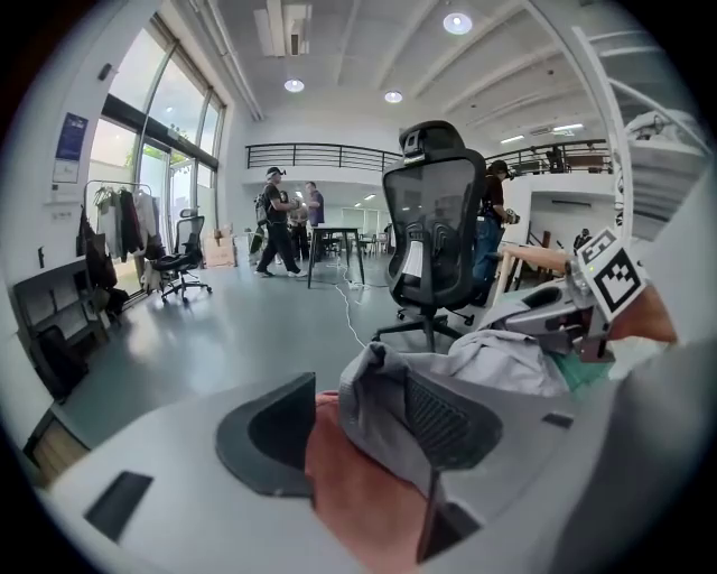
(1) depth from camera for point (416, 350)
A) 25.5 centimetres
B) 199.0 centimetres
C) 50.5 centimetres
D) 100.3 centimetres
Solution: D) 100.3 centimetres
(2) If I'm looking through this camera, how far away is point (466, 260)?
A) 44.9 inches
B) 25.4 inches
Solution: B) 25.4 inches
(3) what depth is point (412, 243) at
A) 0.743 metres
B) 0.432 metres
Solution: A) 0.743 metres
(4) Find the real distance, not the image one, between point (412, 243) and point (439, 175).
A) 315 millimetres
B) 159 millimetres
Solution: A) 315 millimetres
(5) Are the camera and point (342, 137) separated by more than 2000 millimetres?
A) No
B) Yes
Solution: B) Yes
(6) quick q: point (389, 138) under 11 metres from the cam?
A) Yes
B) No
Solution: A) Yes
